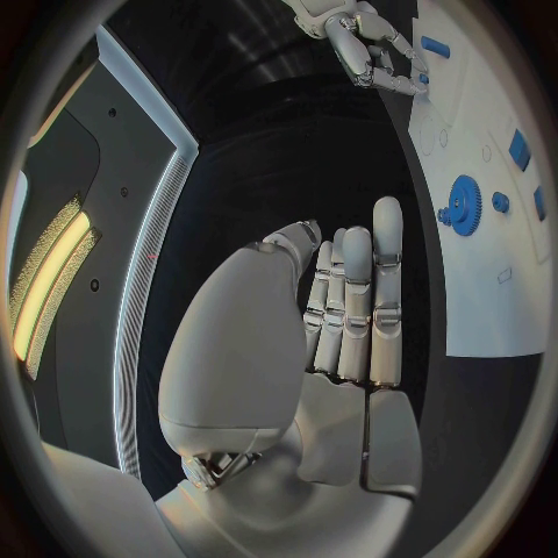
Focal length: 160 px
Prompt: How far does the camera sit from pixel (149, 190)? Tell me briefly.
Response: Looks like 112.2 cm.

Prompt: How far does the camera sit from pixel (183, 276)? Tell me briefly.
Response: Looks like 104.1 cm.

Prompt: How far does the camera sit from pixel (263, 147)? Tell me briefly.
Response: Looks like 110.3 cm.

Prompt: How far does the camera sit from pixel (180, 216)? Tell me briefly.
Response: Looks like 124.7 cm.

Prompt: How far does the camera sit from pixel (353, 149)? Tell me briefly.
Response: Looks like 84.3 cm.

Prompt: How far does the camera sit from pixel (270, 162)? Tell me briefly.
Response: Looks like 103.2 cm.

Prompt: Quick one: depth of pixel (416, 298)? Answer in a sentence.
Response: I'd say 48.1 cm.

